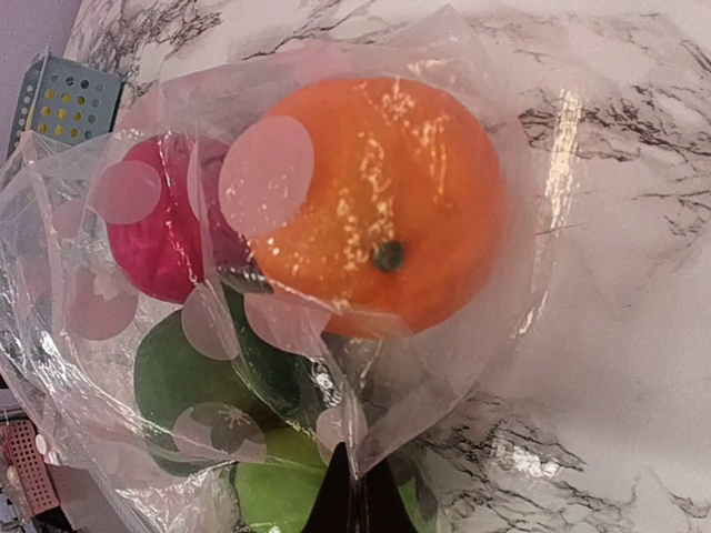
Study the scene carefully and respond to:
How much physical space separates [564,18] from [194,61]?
22.7cm

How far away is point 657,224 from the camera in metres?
0.094

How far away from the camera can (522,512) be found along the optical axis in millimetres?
117

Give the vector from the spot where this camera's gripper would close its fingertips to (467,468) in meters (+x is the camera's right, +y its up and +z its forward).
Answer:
(0.046, -0.028, 0.037)

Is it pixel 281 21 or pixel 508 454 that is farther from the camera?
pixel 281 21

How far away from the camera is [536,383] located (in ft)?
0.386

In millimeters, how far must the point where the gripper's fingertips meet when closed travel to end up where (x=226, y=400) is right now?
49

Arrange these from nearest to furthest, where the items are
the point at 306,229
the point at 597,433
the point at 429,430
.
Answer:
the point at 306,229 → the point at 597,433 → the point at 429,430

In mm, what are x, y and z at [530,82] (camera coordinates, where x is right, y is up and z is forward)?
(66, 65, 116)

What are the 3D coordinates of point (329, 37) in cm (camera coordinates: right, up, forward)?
(-0.8, 10.9, 16.3)

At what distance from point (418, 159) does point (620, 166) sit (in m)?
0.078

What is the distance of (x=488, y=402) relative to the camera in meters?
0.127

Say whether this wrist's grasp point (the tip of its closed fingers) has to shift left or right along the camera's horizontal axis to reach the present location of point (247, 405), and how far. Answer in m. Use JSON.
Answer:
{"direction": "left", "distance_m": 0.034}

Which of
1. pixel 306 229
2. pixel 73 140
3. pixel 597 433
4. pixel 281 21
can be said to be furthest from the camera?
pixel 73 140

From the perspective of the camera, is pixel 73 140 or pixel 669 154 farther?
pixel 73 140

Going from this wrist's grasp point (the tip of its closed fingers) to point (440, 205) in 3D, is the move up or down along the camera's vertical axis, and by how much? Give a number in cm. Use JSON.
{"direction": "up", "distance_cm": 6.4}

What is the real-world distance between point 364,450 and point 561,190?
0.100 m

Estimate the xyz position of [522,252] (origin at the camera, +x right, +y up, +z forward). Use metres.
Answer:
(0.059, 0.004, 0.120)

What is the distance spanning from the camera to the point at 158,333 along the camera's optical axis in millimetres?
123

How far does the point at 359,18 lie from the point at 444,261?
135 mm

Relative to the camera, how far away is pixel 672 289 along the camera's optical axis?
0.092 metres

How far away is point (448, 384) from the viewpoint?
129mm

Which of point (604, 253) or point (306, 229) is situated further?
point (604, 253)

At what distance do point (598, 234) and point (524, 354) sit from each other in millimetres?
48

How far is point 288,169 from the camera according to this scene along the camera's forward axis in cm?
7.9

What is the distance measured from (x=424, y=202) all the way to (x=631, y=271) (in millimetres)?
79

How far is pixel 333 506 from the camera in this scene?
2.53 inches
